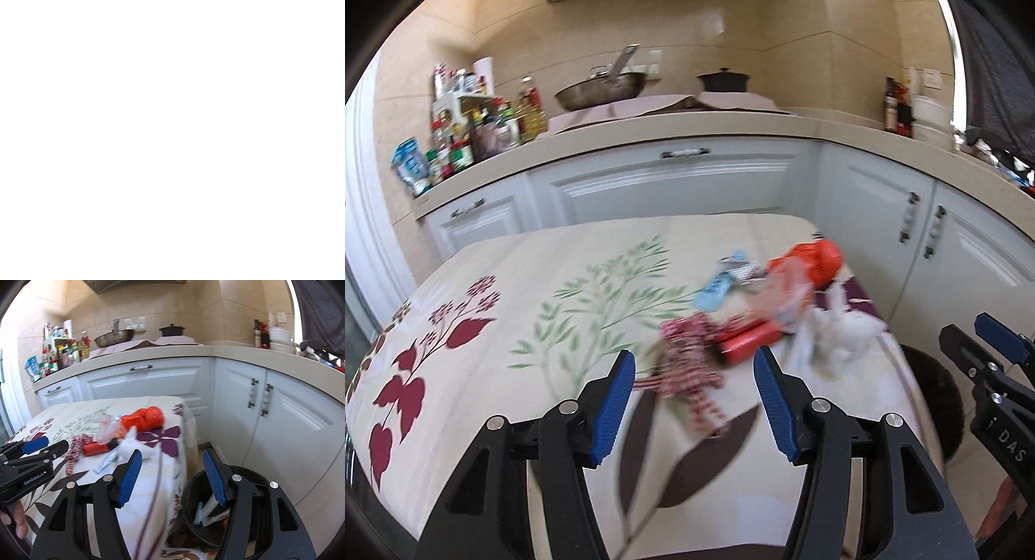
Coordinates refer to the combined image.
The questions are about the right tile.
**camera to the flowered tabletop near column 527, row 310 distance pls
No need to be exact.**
About 25 cm from the camera.

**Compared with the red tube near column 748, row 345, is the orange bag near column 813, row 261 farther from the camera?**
yep

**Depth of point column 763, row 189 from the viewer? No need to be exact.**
69 cm from the camera.

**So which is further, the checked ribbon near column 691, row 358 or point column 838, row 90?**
The farther one is point column 838, row 90.

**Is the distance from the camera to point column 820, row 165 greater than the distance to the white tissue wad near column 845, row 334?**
yep

